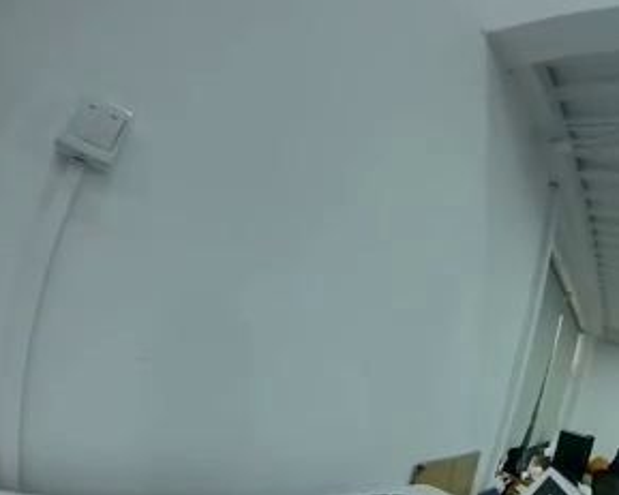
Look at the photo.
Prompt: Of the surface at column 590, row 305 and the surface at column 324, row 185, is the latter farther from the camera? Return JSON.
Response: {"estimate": false}

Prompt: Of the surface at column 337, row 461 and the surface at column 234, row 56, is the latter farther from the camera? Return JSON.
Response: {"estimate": false}

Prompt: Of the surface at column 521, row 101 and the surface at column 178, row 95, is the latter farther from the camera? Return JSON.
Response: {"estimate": false}

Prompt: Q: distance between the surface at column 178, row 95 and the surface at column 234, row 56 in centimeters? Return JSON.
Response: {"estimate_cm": 12.5}

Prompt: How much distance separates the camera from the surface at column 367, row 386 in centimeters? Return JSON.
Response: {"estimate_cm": 73.1}

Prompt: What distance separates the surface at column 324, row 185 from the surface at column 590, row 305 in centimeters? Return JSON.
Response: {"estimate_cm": 366.8}

